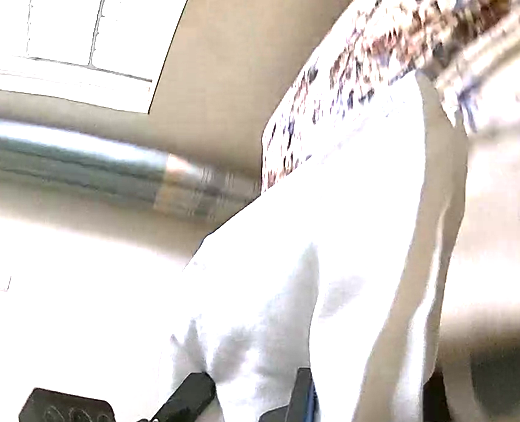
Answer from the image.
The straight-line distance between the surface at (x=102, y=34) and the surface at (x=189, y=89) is 0.55 metres.
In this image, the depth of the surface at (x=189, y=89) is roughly 1.47 metres.
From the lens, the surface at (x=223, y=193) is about 1.79 metres away.
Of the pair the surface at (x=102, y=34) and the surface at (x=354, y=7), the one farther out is the surface at (x=102, y=34).
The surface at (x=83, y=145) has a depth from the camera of 1.67 metres.
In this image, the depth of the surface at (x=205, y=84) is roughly 1.44 metres.
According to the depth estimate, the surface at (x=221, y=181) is 1.82 metres from the camera.
